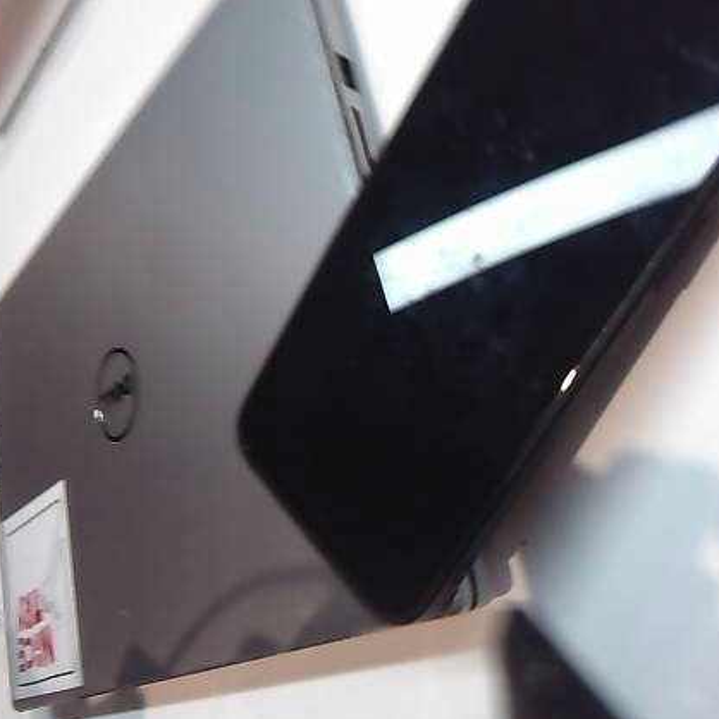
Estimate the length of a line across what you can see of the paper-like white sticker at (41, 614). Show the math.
Actual size ≈ 9.1 cm
Endpoints: (31, 502), (48, 692)
Size in the image = √((48 − 31)² + (692 − 502)²) = 191 px
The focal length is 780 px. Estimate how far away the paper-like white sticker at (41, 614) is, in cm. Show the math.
Distance = focal length × actual size / size in the image = 780 × 9.1 / 191 = 37.2 cm
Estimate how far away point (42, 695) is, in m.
0.37
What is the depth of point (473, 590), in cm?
18.6
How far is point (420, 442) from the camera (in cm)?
18.6
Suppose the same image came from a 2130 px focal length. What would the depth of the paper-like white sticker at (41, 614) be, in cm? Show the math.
Distance = focal length × actual size / size in the image = 2130 × 9.1 / 191 = 101.5 cm
